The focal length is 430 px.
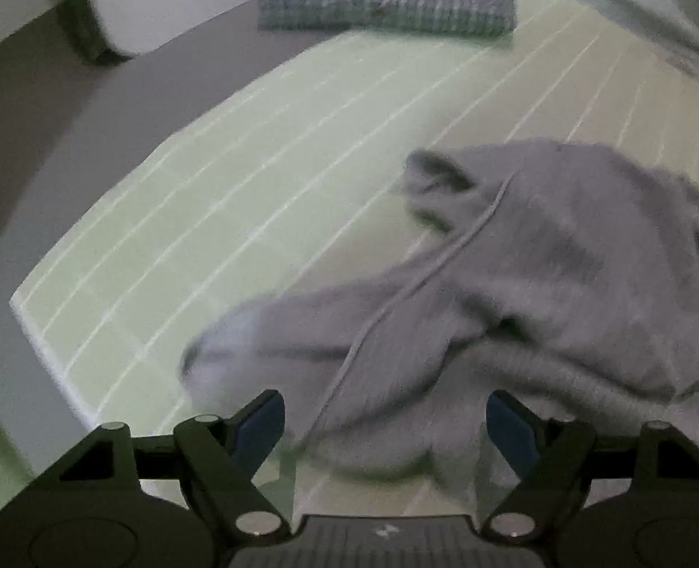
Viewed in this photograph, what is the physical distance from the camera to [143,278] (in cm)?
24.0

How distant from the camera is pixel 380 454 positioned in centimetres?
17.1

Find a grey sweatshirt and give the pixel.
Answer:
(548, 281)

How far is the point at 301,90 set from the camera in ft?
1.090

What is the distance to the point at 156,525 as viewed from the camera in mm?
55

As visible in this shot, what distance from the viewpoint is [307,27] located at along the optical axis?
1.322ft

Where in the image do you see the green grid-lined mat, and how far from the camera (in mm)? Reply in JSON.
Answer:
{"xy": [282, 177], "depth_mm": 276}

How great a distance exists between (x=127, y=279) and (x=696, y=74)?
0.694 m

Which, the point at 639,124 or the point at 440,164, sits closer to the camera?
the point at 440,164

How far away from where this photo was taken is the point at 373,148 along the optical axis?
288mm

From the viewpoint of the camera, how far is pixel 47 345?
0.222m

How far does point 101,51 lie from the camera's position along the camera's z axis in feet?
1.273

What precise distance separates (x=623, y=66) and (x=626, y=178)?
11.58 inches

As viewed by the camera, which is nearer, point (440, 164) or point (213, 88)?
point (440, 164)

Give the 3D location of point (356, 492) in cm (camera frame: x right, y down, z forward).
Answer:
(0.2, 9.1, 17.1)

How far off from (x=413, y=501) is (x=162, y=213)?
232 mm

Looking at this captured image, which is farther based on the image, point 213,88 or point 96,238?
point 213,88

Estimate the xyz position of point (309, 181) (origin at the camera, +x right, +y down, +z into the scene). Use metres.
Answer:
(-0.027, -0.066, 0.273)

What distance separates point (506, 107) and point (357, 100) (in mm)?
123
